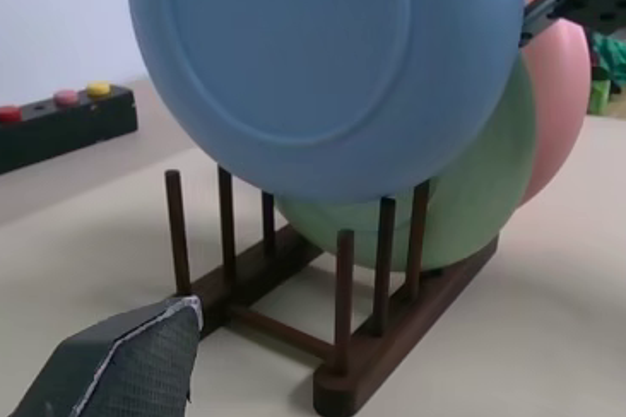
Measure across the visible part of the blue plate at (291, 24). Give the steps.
Actual span ≈ 14.7 cm
Opposite edges: (134, 24), (519, 24)
Span in pixels = 519 − 134 = 385 px
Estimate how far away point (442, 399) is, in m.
0.322
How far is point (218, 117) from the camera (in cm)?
26.8
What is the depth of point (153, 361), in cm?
8.4
